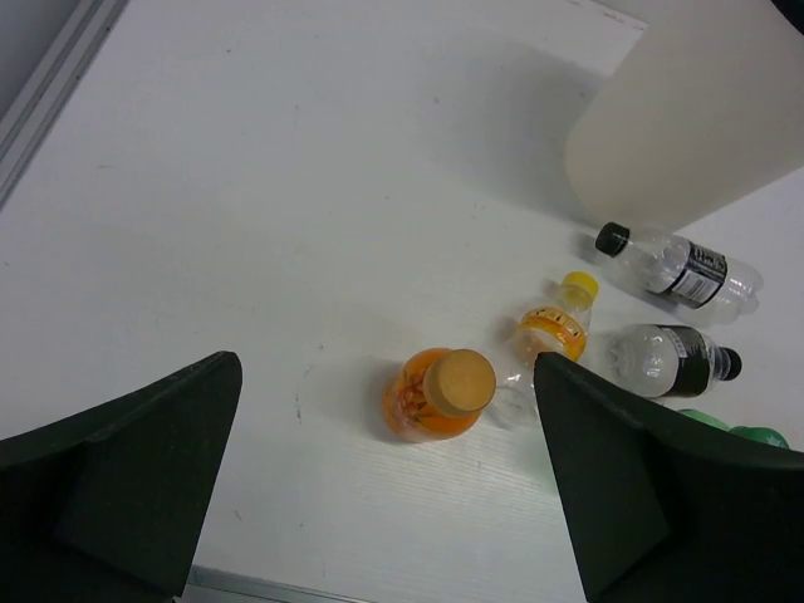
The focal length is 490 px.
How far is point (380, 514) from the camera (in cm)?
36.4
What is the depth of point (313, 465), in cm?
36.4
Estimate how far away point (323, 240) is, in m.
0.42
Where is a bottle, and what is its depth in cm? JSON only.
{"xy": [666, 264], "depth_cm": 44.4}
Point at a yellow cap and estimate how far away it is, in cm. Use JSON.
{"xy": [461, 382], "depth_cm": 28.4}
